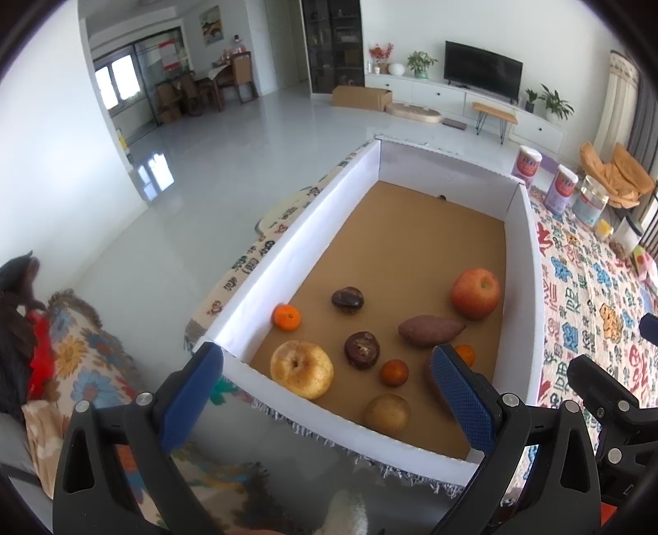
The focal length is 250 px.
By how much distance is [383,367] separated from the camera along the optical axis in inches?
10.59

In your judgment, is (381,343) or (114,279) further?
(114,279)

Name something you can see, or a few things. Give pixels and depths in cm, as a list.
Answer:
- yellow apple [301, 369]: 24.3 cm
- white-walled box [329, 214]: 36.9 cm
- brown pear [387, 413]: 21.9 cm
- dark wrinkled fruit [361, 349]: 27.9 cm
- small orange [287, 317]: 31.2 cm

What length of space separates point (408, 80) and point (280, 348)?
3081 mm

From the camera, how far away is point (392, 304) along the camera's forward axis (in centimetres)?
33.9

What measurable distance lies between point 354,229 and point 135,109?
5.58 metres

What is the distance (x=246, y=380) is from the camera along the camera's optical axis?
0.628 feet

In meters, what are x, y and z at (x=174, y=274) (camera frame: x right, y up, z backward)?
(-0.806, -0.009, -1.180)

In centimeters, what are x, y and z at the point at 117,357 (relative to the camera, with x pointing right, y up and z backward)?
(-67.1, -27.2, -58.1)

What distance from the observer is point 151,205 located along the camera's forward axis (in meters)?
1.63

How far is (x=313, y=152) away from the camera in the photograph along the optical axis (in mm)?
1832

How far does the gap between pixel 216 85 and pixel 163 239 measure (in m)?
3.15

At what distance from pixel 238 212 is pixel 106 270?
1036mm

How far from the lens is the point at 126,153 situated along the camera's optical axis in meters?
2.41

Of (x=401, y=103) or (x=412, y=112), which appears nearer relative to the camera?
(x=412, y=112)

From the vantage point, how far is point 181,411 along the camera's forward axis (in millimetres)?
64

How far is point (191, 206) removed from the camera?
1.54 m

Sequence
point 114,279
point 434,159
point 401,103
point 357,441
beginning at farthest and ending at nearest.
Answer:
point 401,103
point 114,279
point 434,159
point 357,441
